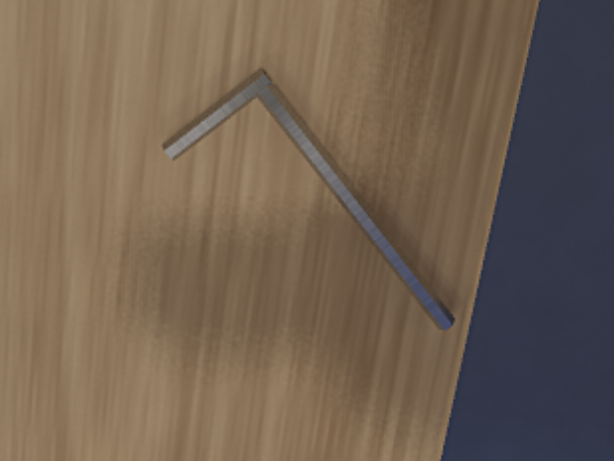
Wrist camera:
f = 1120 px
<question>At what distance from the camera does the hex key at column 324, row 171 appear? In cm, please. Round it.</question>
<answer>The camera is 23 cm from the hex key at column 324, row 171.</answer>
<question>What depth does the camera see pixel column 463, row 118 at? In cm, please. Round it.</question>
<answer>Its depth is about 23 cm.</answer>
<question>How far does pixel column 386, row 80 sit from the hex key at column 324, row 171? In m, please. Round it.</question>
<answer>Somewhere around 0.02 m.</answer>
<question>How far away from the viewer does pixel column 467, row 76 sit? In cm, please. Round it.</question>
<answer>I'd say 23 cm.</answer>
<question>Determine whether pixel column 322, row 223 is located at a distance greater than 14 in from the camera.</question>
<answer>No</answer>
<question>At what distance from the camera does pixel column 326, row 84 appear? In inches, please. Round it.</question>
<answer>Roughly 9 in from the viewpoint.</answer>
